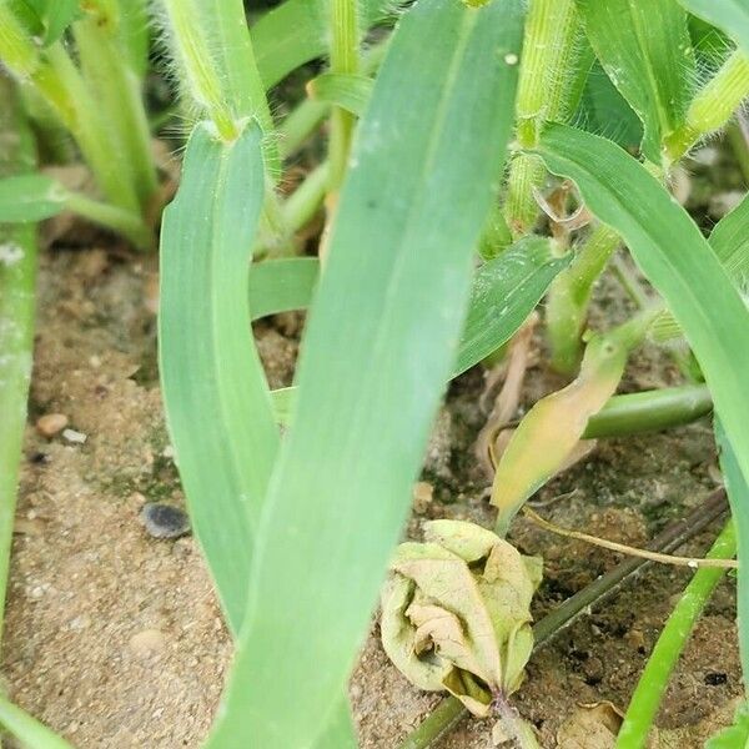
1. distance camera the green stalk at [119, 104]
29.3 cm
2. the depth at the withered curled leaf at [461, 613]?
23.3 cm
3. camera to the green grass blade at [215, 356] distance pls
21.2 cm
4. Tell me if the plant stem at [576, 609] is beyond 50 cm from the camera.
Nope
